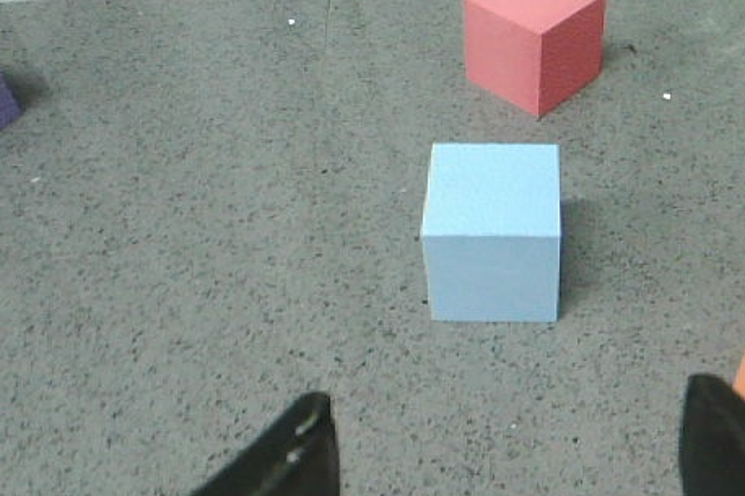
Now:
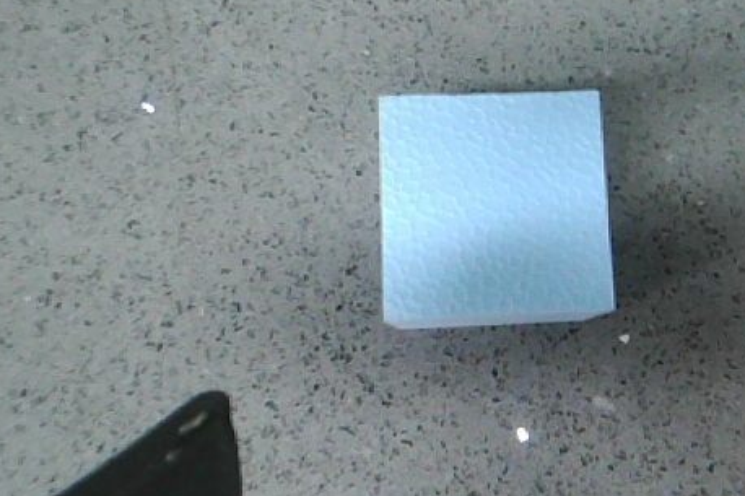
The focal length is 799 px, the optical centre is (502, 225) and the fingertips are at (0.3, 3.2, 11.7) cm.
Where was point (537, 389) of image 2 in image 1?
[522, 360]
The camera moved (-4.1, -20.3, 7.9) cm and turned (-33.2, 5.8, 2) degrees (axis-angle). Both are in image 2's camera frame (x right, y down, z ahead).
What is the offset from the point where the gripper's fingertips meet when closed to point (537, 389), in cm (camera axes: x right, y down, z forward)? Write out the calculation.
Match in image 1: (522, 360)
Lens distortion: small
Without the rotation = (522, 360) rotated by (33.2, -5.8, -2) degrees = (433, -124)
Disparity in y = -124 - 389 = -513 px
Pixels from centre = -124 - 225 = -349 px
Depth = (focal length * move down - pixels from centre * move ahead) / disparity = (799 * (-20.3) - (-349) * 7.9) / (-513) = (-16219.7 - (-2757.1)) / (-513) = -13462.6 / (-513) = 26.2 cm
Right of the camera = (x - centre x) * depth / focal length = (537 - 502) * 26.2 / 799 = 1.1 cm
Down from the camera = (y - centre y) * depth / focal length = (389 - 225) * 26.2 / 799 = 5.4 cm
From the fingertips = (right, down, depth) - fingertips = (1.1, 5.4, 26.2) - (0.3, 3.2, 11.7) = (0.8, 2.2, 14.5) cm
Between the fingers? no
